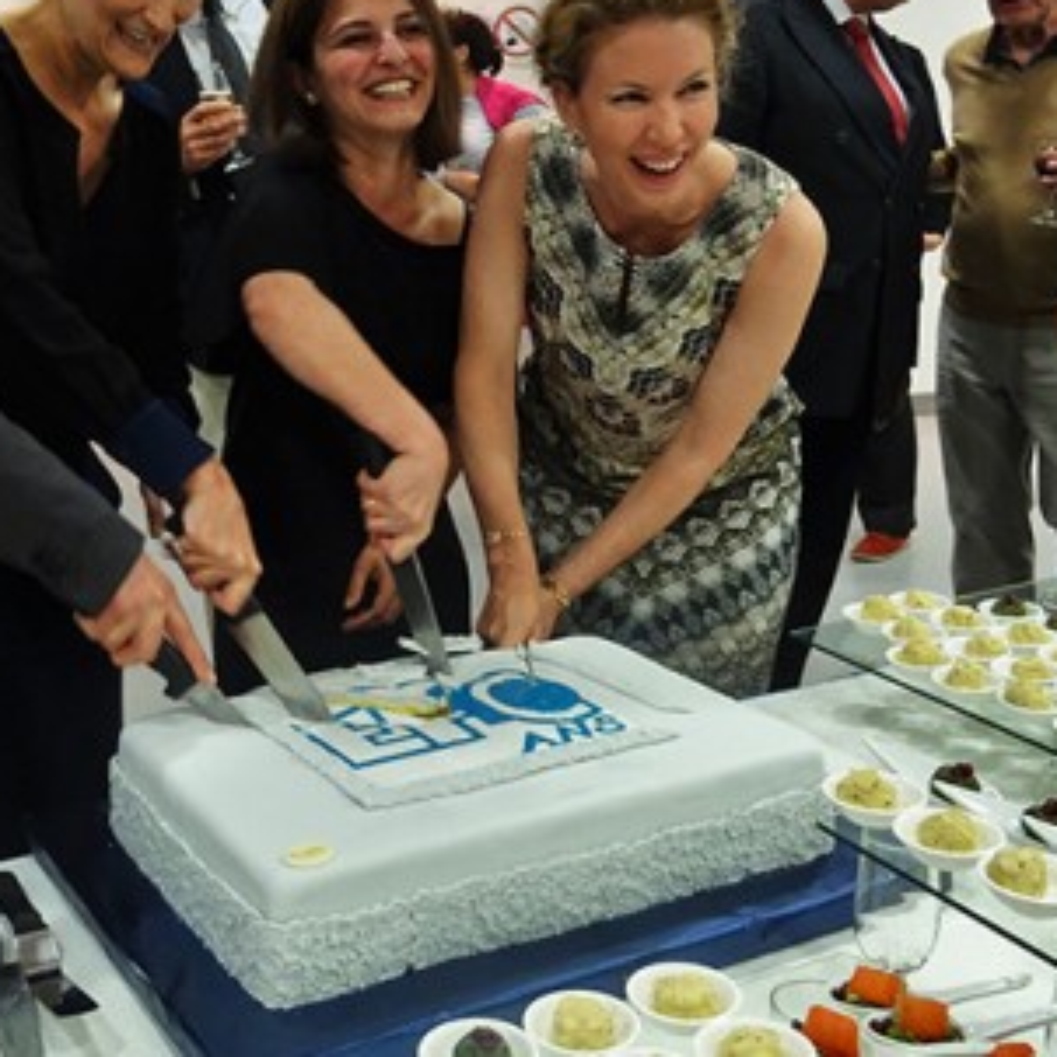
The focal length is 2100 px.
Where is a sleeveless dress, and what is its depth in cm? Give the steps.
Pixel: (638, 407)
Edge pixels: (561, 127), (715, 687)
Span in the image = sqrt((715 - 561)^2 + (687 - 127)^2) = 581 px
True span ≈ 71.2 cm
Distance from the camera = focal length * true span / span in the image = 2100 * 71.2 / 581 = 257.3 cm
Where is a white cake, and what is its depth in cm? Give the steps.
Pixel: (456, 813)
Edge pixels: (127, 848), (820, 771)
Span in the image = sqrt((820 - 127)^2 + (848 - 771)^2) = 697 px
True span ≈ 61.2 cm
Distance from the camera = focal length * true span / span in the image = 2100 * 61.2 / 697 = 184.4 cm
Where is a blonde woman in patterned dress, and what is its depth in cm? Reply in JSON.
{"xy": [638, 341], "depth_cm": 247.8}
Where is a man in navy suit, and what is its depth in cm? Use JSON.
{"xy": [848, 180], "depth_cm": 354.1}
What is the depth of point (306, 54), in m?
2.533
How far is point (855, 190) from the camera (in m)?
3.545
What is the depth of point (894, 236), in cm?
362.0
